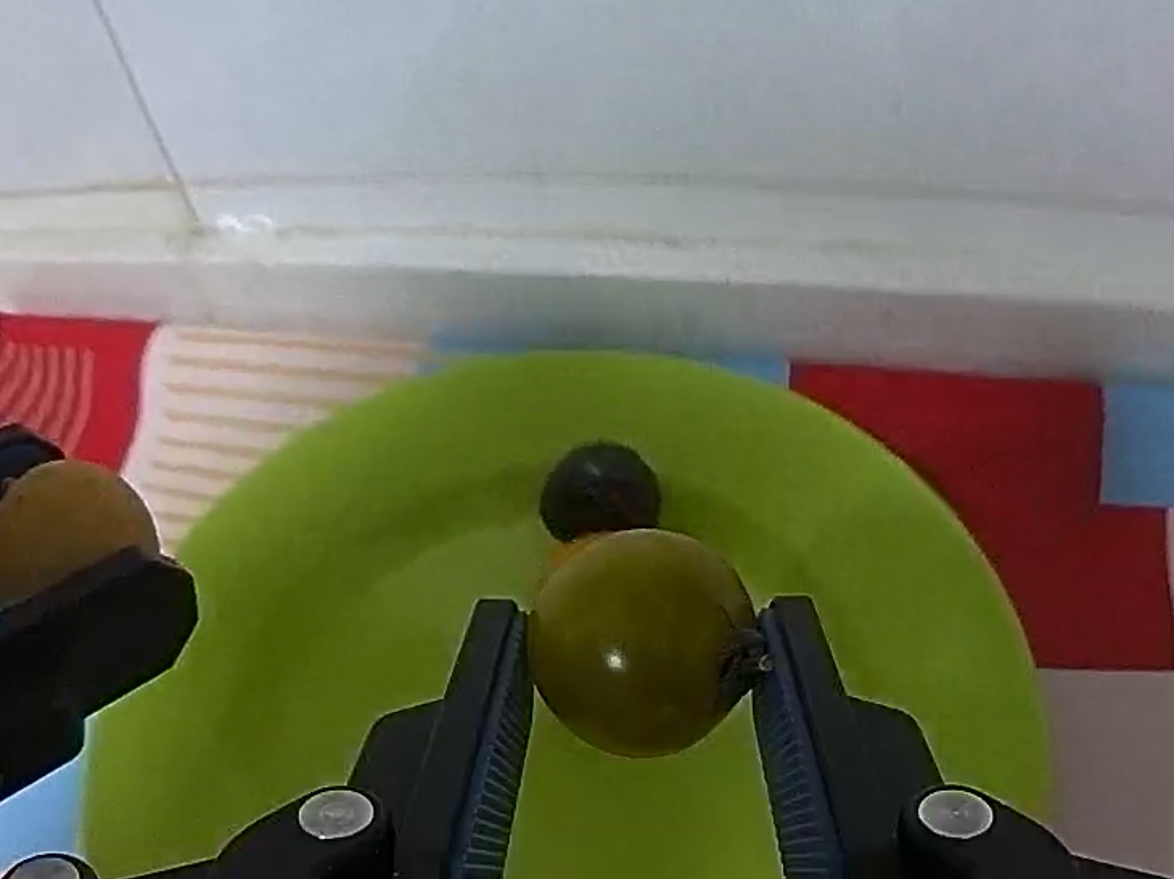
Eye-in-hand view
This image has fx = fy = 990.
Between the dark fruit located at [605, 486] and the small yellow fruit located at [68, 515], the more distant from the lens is the dark fruit.
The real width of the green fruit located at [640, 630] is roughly 3 cm.
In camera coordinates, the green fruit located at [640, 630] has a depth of 11 cm.
